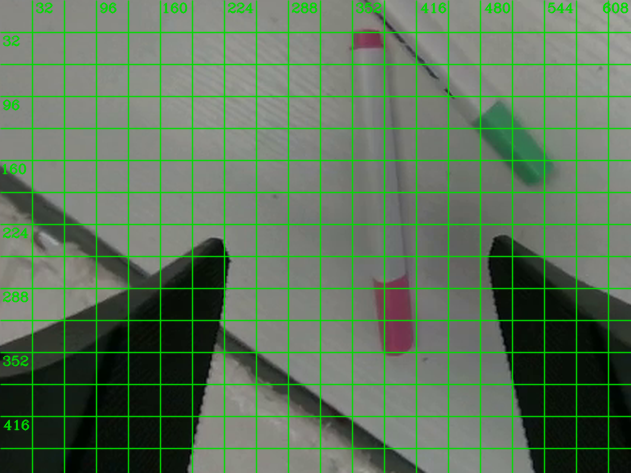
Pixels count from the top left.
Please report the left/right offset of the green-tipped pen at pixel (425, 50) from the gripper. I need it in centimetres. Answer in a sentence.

The TCP must translate sideways to align with the green-tipped pen at pixel (425, 50), by 2.3 cm right.

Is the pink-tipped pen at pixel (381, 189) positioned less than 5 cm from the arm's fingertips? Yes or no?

no

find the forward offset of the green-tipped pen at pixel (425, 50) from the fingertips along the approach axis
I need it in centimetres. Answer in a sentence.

The approach-axis offset between the TCP and the green-tipped pen at pixel (425, 50) is 7.8 cm.

